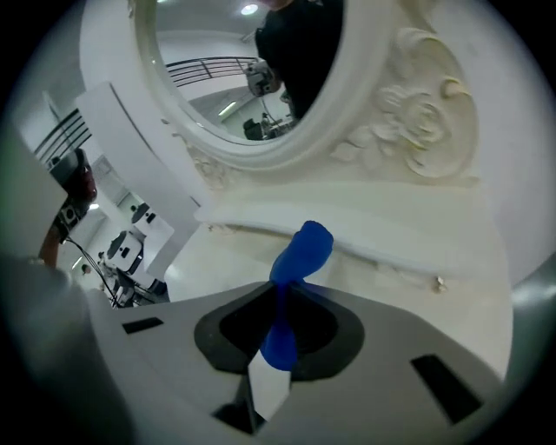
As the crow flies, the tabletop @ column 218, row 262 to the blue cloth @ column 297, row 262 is 13.1 inches.
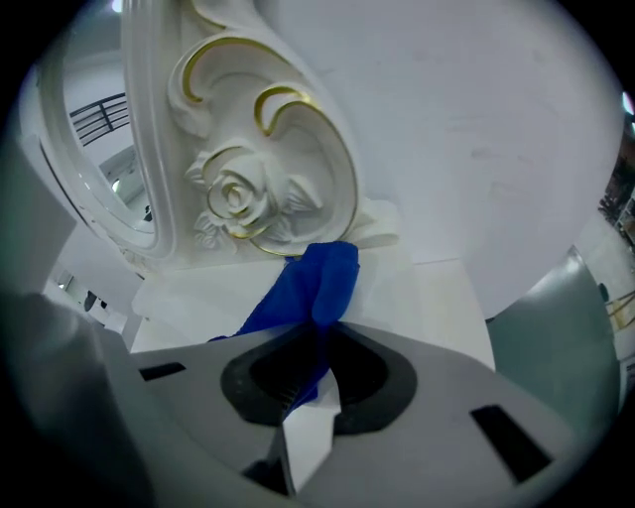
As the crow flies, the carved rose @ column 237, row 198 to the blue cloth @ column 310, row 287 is 3.4 inches.
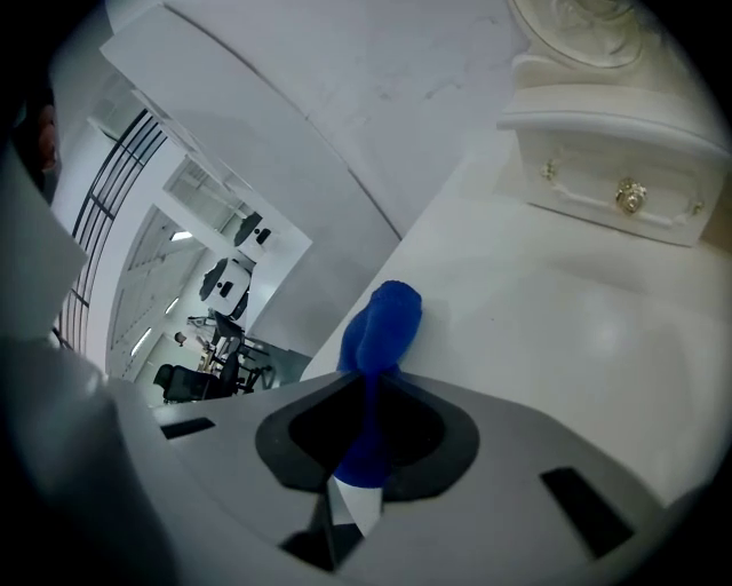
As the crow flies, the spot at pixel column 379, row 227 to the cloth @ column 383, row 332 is 22.4 inches.
